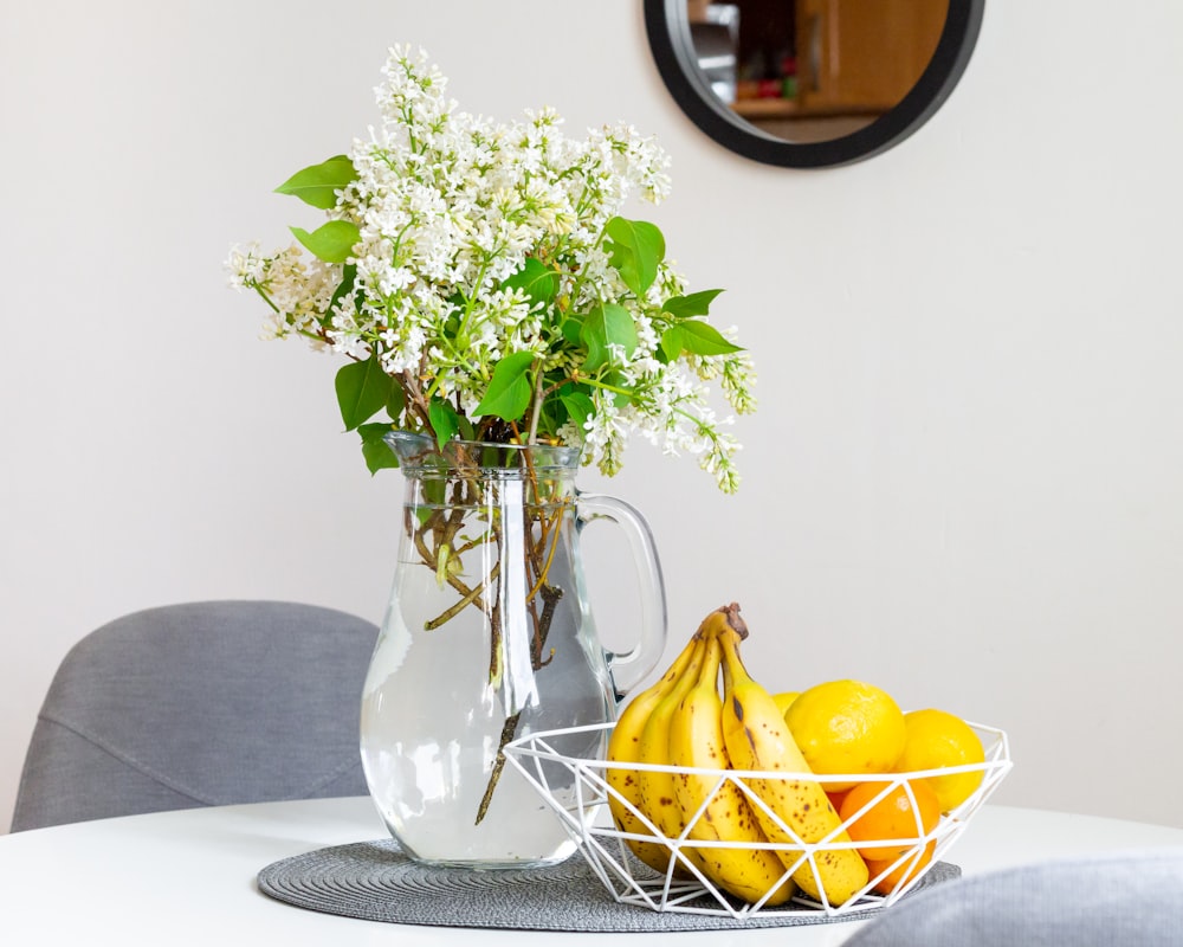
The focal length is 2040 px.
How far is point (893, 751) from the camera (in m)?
1.082
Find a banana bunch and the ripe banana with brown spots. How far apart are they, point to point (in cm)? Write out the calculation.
Banana bunch: pixel (713, 799), depth ≈ 103.6 cm
Ripe banana with brown spots: pixel (783, 794), depth ≈ 102.8 cm
Difference across the image ≈ 3.5 cm
Depth difference = 103.6 − 102.8 = 0.8 cm
Distance = √(difference across the image² + depth difference²) = √(3.5² + 0.8²) = 3.6 cm
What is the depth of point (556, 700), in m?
1.157
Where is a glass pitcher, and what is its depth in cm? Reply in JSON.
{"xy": [492, 648], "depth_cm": 114.9}
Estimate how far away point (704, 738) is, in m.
1.053
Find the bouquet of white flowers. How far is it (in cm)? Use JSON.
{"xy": [498, 287], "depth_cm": 117.3}
